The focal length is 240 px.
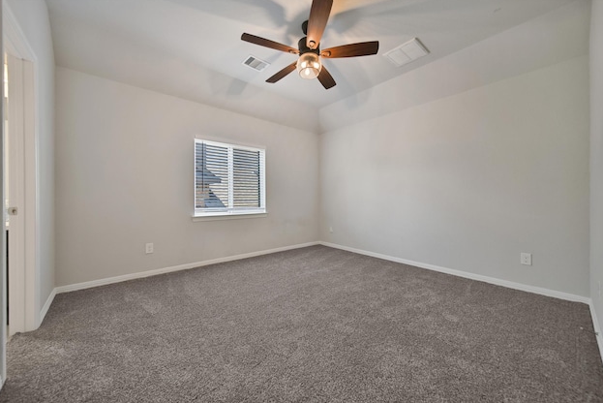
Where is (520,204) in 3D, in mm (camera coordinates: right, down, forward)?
(2465, 37, 2664)

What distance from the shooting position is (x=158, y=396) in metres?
1.23

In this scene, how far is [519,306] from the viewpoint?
224 centimetres

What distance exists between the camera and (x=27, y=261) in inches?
71.3

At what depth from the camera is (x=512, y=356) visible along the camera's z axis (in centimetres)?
155

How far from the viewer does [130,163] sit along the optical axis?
2.97m

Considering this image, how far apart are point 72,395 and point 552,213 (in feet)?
13.5

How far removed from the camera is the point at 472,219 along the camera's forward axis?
3009 millimetres

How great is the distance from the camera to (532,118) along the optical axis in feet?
8.46

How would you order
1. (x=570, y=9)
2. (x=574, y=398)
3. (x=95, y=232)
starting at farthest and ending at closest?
(x=95, y=232), (x=570, y=9), (x=574, y=398)

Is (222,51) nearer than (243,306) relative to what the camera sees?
No

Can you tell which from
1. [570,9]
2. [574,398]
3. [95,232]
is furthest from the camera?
[95,232]

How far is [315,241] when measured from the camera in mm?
5064

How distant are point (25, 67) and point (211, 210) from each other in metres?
2.37

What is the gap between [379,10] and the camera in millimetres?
2126

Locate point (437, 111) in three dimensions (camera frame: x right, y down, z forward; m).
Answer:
(1.90, -1.25, 3.31)

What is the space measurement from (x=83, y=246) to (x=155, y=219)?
0.76 meters

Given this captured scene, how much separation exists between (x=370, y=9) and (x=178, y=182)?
3.04 meters

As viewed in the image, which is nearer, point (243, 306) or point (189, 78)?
point (243, 306)

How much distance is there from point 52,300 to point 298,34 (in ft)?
12.0

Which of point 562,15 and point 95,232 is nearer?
point 562,15

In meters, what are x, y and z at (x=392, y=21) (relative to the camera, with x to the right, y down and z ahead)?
(0.87, -1.73, 2.27)

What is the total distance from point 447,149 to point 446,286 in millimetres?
1780
